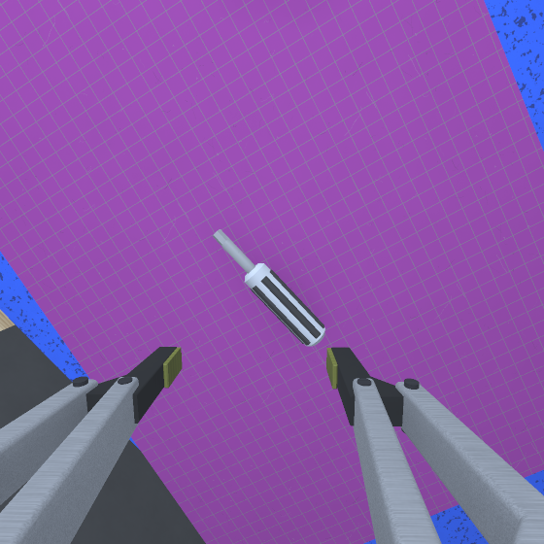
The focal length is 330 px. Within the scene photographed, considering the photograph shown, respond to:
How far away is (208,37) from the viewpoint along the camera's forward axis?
0.23 m

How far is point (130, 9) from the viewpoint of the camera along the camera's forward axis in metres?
0.23

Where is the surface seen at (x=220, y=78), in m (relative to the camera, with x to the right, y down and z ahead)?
(-0.038, -0.141, 0.238)

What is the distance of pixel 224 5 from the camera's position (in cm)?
22.9

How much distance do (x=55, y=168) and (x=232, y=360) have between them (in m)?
0.21

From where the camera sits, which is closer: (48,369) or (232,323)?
(232,323)

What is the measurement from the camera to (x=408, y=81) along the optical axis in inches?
9.22

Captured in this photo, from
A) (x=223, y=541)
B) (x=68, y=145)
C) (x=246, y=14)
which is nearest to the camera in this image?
(x=246, y=14)

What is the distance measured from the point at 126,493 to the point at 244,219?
2.069ft

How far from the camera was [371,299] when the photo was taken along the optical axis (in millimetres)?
266

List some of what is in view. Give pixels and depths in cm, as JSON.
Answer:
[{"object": "screwdriver", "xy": [276, 295], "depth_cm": 24.5}]

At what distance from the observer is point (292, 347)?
27.6 centimetres

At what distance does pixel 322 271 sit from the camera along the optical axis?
0.26m

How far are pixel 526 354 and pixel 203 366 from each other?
270 millimetres

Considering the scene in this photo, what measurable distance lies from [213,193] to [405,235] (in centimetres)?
15.3

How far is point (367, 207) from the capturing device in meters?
0.25

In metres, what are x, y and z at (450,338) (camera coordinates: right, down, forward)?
(0.147, 0.055, 0.270)

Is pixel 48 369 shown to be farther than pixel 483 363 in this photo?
Yes
